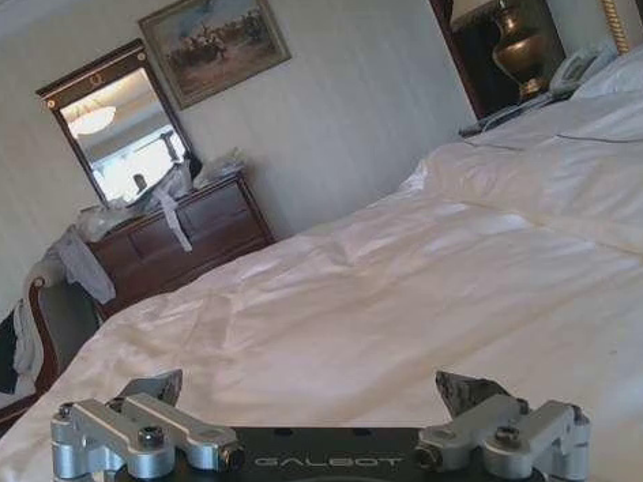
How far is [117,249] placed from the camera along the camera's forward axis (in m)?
3.099

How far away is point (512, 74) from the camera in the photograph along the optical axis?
95.39 inches

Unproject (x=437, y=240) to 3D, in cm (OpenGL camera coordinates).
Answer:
(19.5, 0.0, -91.4)

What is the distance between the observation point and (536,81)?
2.368 metres

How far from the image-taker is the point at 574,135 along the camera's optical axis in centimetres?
96.6

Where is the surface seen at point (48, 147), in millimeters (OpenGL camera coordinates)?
(-1813, 620, -3429)

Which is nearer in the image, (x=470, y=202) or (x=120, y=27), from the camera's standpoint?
(x=470, y=202)

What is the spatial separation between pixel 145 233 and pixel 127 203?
0.823 feet

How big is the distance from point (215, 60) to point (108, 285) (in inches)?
63.03

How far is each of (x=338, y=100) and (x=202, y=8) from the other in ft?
3.459

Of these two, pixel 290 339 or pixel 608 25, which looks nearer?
pixel 290 339

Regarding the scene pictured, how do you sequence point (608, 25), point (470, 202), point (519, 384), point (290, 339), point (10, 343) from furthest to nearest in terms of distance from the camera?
1. point (10, 343)
2. point (608, 25)
3. point (470, 202)
4. point (290, 339)
5. point (519, 384)

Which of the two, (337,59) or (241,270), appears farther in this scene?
(337,59)

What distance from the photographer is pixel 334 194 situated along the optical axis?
3.687m

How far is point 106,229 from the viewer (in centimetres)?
311.5

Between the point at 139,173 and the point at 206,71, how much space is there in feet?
2.629

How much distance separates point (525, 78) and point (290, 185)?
5.557 ft

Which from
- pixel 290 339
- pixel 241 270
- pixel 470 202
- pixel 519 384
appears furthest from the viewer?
pixel 241 270

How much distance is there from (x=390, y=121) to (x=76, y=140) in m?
2.081

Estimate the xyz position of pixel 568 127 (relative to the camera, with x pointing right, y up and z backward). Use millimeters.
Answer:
(477, 219, -1070)

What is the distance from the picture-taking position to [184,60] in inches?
135.79

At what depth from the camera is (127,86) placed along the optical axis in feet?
11.150

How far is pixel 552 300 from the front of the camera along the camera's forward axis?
1.828 feet
